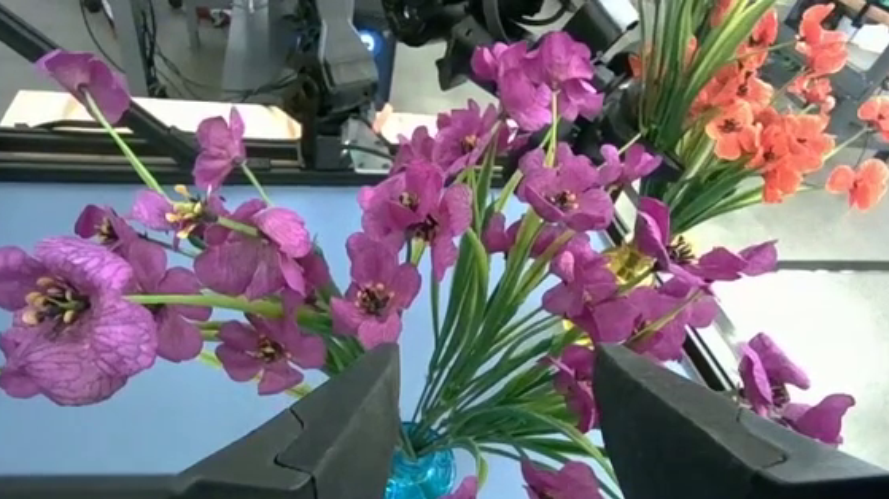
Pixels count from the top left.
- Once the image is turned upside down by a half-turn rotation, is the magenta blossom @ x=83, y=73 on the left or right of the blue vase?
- right
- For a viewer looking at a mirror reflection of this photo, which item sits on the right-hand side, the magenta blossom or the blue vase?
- the magenta blossom
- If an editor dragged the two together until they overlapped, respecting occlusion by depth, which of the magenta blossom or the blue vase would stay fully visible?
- the magenta blossom
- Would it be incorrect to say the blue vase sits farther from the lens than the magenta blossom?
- no
